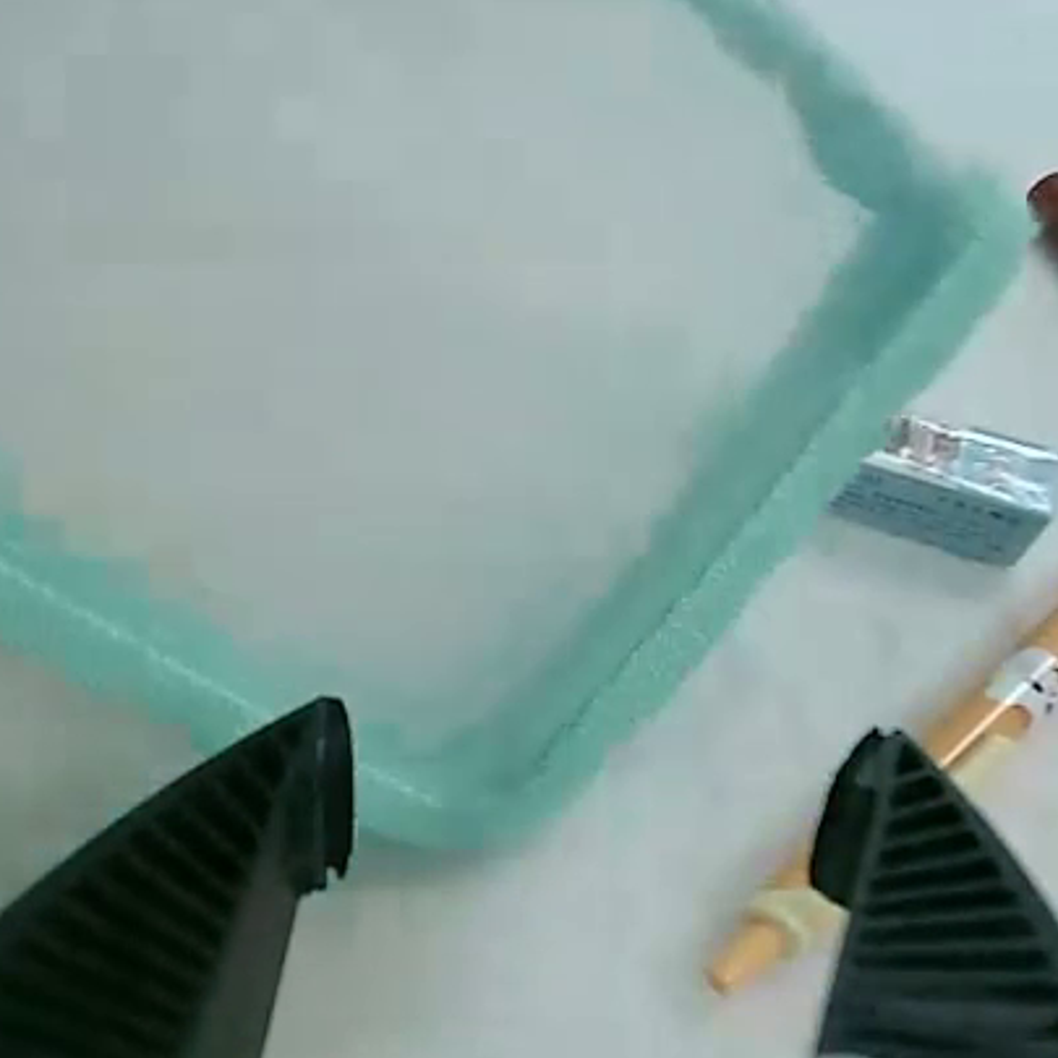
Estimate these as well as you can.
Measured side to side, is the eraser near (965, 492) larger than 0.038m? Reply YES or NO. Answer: NO
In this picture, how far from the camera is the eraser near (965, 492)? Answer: Approx. 18.6cm
